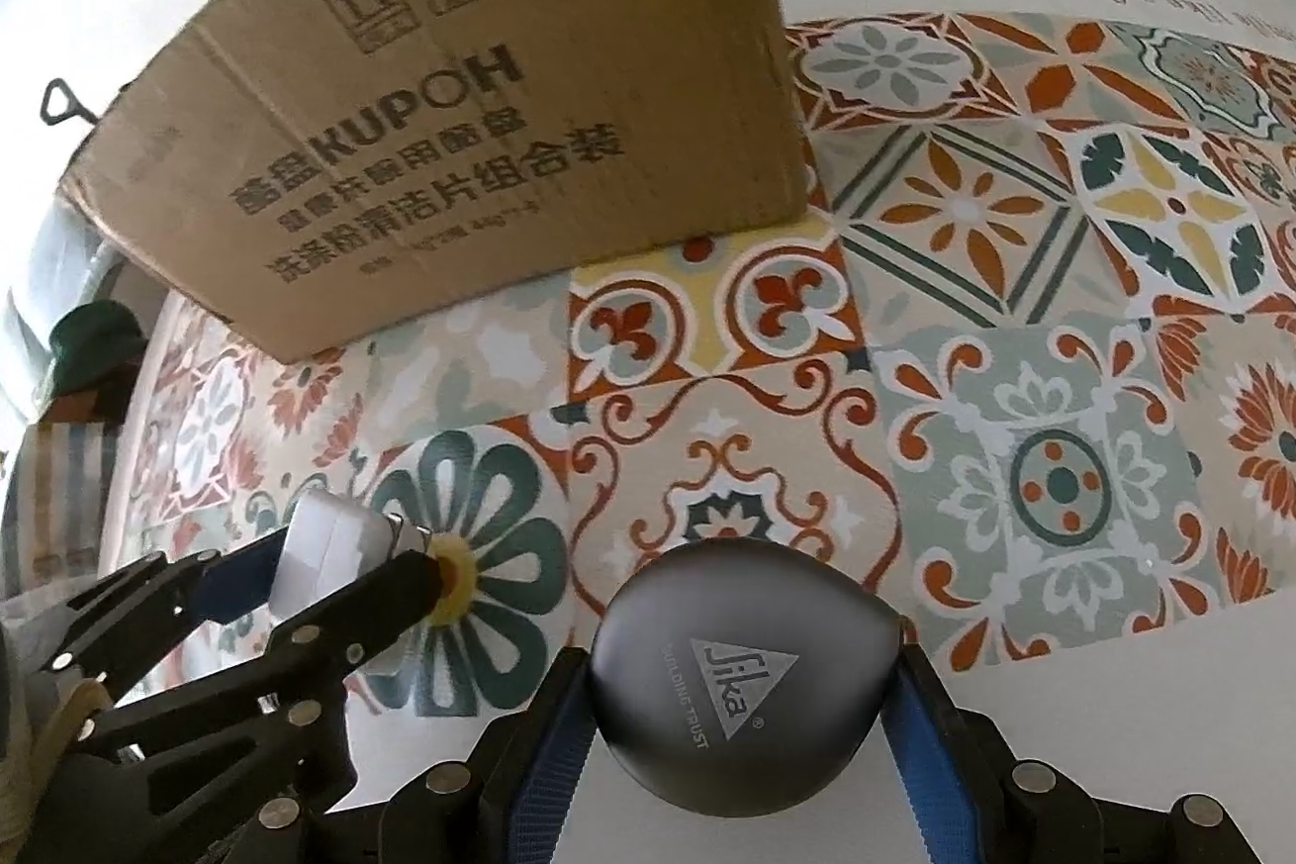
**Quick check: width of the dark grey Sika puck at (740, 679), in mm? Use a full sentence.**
Measured across, the dark grey Sika puck at (740, 679) comes to 52 mm.

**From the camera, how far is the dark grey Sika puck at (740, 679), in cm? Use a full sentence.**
The z-distance from the camera to the dark grey Sika puck at (740, 679) is 10.2 cm.

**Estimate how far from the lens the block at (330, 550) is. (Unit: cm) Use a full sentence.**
The block at (330, 550) is at a depth of 13.4 cm.

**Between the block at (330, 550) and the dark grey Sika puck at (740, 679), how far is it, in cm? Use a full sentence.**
The distance from the dark grey Sika puck at (740, 679) to the block at (330, 550) is 11.4 cm.

